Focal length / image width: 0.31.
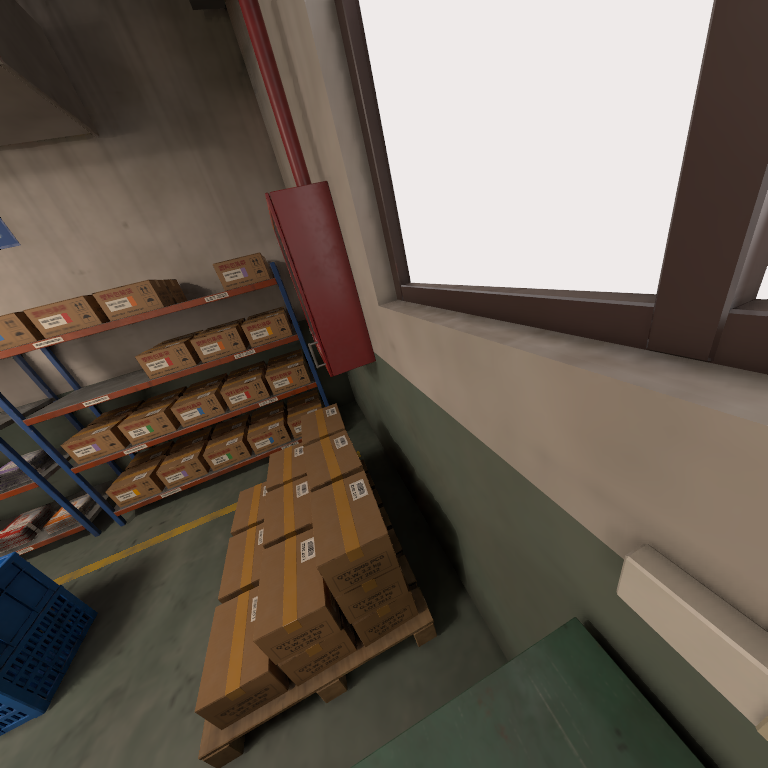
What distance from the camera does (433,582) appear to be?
4.351 feet

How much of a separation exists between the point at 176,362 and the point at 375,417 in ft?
4.93

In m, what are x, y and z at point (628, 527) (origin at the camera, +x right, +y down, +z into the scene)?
(0.295, 0.173, 0.328)

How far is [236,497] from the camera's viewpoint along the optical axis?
2203mm

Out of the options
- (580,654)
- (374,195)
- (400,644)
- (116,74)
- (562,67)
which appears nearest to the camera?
(562,67)

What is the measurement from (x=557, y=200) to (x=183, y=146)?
2807 mm

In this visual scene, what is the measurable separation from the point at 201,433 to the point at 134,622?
146.8cm

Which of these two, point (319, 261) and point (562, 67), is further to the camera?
point (319, 261)

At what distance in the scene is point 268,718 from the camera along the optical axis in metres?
0.96

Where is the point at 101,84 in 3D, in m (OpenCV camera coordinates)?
(-1.860, -1.972, 1.790)

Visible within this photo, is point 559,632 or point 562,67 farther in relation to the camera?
point 559,632

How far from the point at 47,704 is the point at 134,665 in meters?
0.36

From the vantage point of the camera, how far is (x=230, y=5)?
1.67 metres

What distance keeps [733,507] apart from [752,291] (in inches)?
7.54

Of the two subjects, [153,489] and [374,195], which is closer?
[374,195]

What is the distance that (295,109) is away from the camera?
109.6 centimetres

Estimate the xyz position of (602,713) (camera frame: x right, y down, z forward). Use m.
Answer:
(0.299, 0.450, 0.371)

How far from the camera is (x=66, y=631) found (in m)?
1.42

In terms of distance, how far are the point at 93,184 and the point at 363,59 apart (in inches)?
96.01

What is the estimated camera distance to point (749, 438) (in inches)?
8.00

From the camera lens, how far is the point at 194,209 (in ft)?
7.07

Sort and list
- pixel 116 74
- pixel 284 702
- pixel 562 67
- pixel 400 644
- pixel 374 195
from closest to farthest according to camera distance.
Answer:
pixel 562 67, pixel 374 195, pixel 284 702, pixel 400 644, pixel 116 74

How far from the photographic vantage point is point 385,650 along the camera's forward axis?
105.5 centimetres
